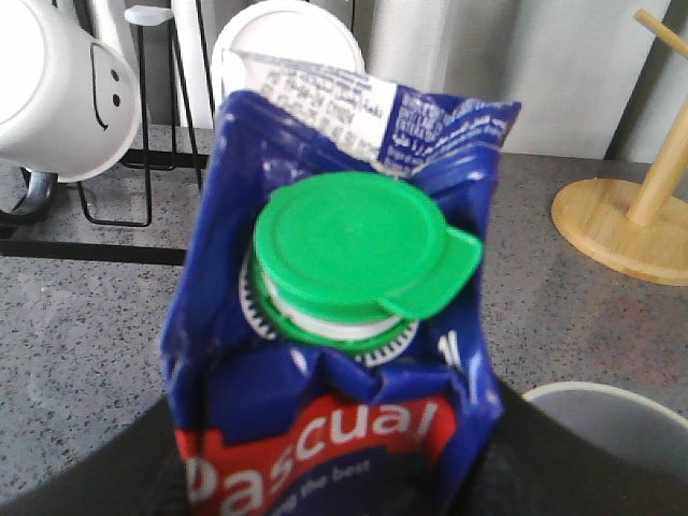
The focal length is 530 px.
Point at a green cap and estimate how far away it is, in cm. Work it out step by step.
Position in the image: (357, 247)
Edge pixels: (256, 247), (481, 247)
Span in the image = 481 - 256 = 225 px
Actual span ≈ 3.1 cm
Depth = focal length × actual span / span in the image = 530 × 3.1 / 225 = 7.3 cm
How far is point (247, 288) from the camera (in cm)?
7.6
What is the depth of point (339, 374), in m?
0.073
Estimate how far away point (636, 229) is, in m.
0.413
